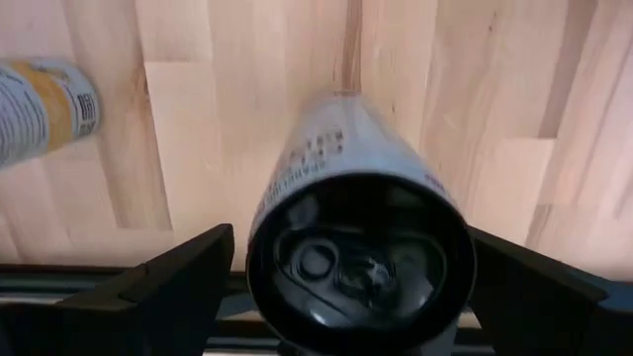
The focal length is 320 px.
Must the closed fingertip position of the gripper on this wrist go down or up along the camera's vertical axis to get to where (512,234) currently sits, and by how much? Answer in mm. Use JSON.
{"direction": "down", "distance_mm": 24}

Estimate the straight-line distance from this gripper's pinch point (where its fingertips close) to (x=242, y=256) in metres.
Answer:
0.174

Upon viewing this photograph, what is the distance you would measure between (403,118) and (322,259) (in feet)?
0.543

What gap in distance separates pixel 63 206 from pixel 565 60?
14.67 inches

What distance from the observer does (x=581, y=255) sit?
9.95 inches

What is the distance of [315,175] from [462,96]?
18.1 centimetres

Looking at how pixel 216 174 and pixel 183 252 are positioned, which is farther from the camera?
pixel 216 174

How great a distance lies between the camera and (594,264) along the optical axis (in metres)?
0.256

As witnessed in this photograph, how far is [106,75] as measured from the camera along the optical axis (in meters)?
0.212

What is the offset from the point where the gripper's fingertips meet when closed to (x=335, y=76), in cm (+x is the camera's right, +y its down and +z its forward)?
(0.2, -8.6, 9.9)

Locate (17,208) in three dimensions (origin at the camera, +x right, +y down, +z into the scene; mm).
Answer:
(-238, 22, 252)

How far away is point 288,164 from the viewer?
0.275 ft

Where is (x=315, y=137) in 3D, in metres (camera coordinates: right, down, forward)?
(0.000, -0.012, 0.091)

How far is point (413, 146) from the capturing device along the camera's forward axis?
0.225 m

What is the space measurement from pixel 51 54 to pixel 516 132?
0.315 metres

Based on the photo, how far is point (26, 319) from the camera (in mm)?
39

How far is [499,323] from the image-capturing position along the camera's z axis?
8.4 cm

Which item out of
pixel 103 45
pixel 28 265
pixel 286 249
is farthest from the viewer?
pixel 28 265

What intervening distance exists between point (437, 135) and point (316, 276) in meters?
0.176

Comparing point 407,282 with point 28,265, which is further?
point 28,265

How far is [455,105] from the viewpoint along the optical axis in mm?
213

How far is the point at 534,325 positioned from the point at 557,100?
0.195 m

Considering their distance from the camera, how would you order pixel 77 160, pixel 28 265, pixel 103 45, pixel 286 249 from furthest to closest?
1. pixel 28 265
2. pixel 77 160
3. pixel 103 45
4. pixel 286 249

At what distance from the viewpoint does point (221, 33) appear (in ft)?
0.659

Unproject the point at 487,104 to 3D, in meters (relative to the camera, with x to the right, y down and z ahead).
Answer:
(0.114, -0.050, 0.212)

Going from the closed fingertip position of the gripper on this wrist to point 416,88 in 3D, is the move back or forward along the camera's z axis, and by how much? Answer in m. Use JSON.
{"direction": "forward", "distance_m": 0.101}
